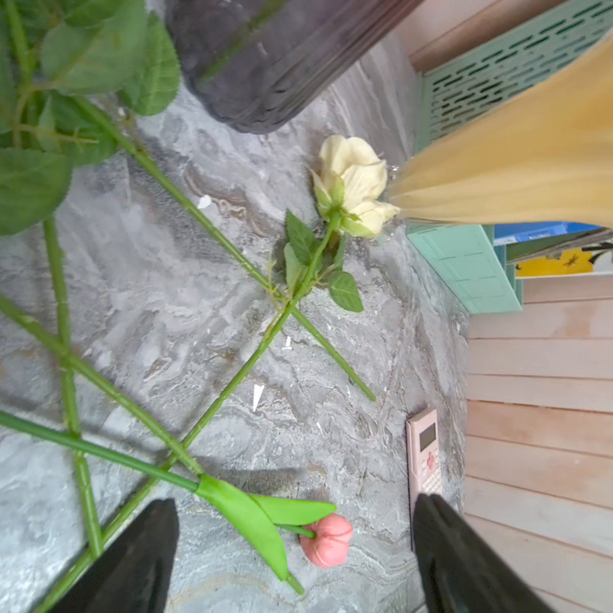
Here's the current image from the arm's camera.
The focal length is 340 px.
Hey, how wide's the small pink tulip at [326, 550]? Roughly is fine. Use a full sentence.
Side to side, the width of the small pink tulip at [326, 550] is about 4 centimeters.
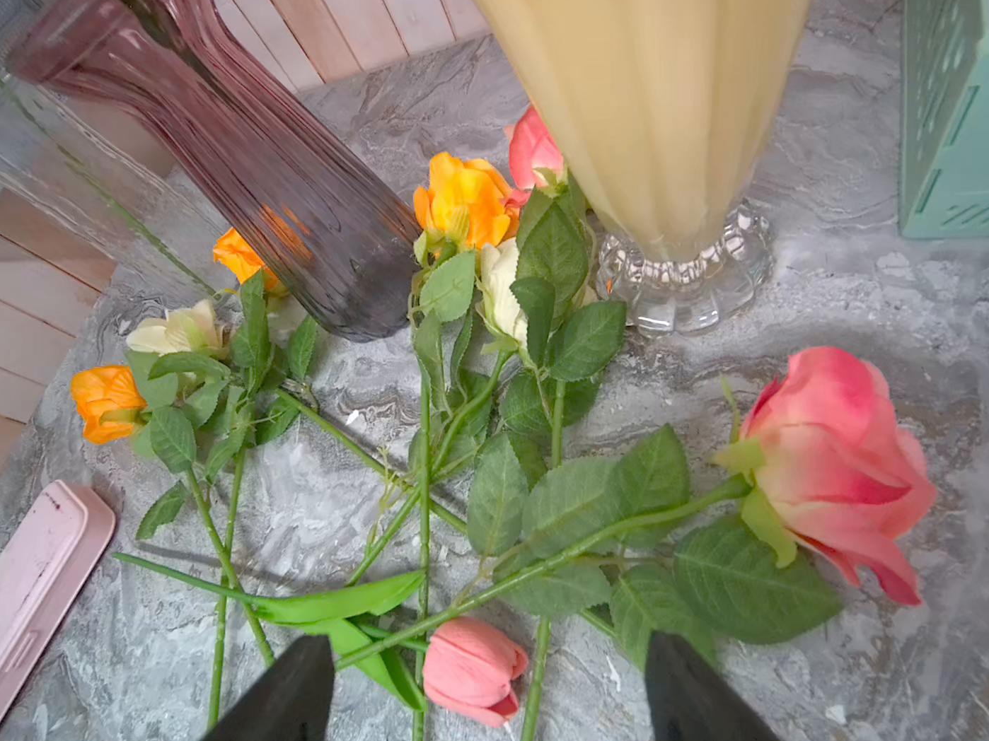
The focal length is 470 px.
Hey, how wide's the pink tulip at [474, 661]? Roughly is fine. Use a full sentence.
Side to side, the width of the pink tulip at [474, 661] is about 4 centimeters.
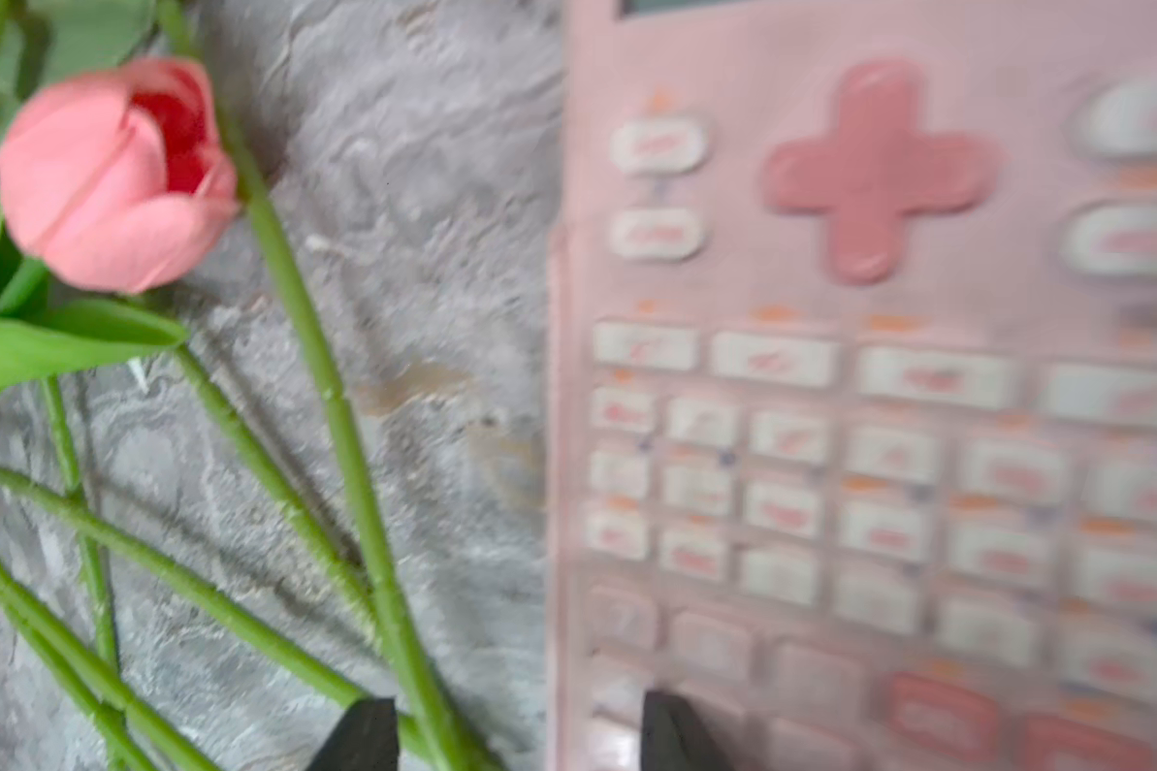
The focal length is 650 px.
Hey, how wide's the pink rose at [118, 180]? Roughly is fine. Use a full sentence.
Side to side, the width of the pink rose at [118, 180] is about 4 centimeters.
